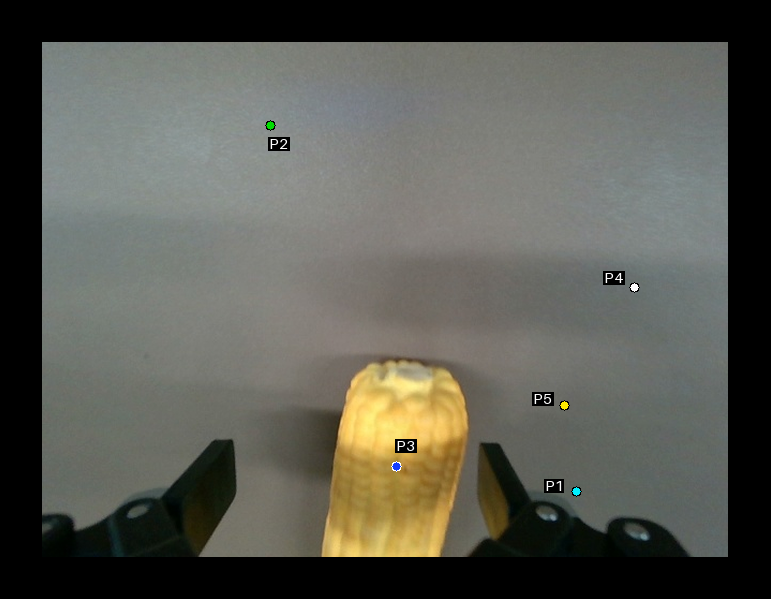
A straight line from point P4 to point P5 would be 5.7cm long.
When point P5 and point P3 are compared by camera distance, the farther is point P5.
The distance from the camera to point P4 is 16.6cm.
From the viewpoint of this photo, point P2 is 16.1cm away.
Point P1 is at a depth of 18.6cm.
